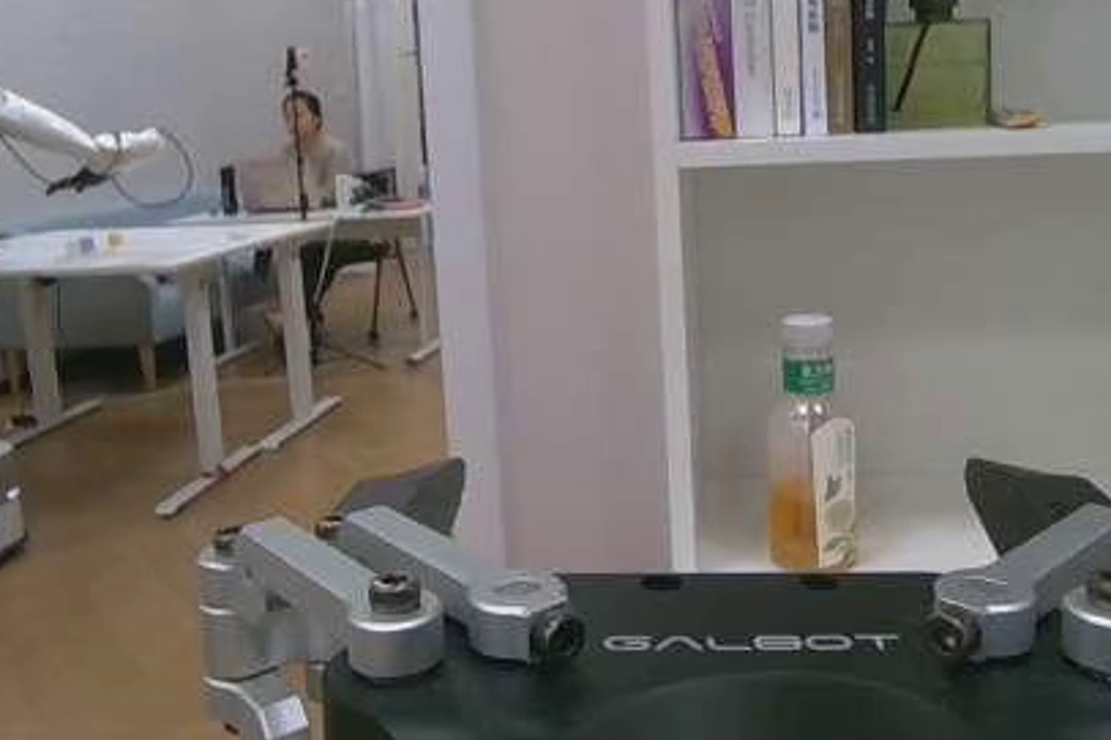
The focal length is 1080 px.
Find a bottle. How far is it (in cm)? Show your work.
Position in the image: (812, 506)
Edge pixels: (771, 442), (853, 442)
Apparent span = 853 - 771 = 82 px
True span ≈ 6.3 cm
Depth = focal length × true span / apparent span = 1080 × 6.3 / 82 = 83.0 cm
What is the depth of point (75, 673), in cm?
217.3
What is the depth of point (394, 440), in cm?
352.0
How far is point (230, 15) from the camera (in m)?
5.701
